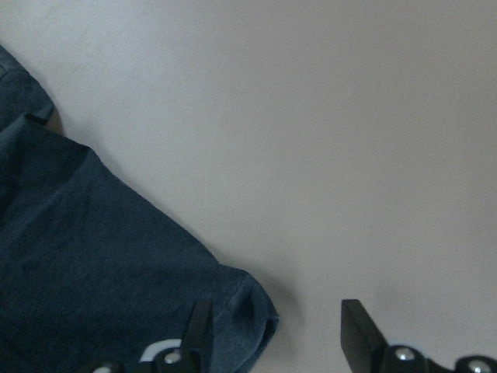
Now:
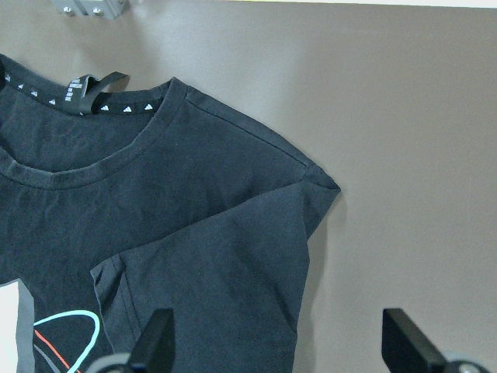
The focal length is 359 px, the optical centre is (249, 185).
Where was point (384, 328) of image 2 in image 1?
on the gripper
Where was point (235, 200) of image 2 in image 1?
out of view
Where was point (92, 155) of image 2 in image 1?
out of view
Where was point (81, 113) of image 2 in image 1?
out of view
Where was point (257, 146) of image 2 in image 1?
out of view
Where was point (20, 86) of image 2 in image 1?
out of view
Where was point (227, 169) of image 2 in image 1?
out of view
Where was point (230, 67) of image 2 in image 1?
out of view
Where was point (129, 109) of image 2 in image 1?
out of view
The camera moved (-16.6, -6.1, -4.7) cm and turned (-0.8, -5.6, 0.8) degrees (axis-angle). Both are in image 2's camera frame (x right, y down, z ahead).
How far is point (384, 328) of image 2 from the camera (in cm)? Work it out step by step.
Match in image 1: it moves with the camera, so can't triangulate
Estimated depth ≈ 13.8 cm
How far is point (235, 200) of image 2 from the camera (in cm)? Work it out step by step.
Match in image 1: out of view, so can't triangulate
Estimated depth ≈ 28.2 cm
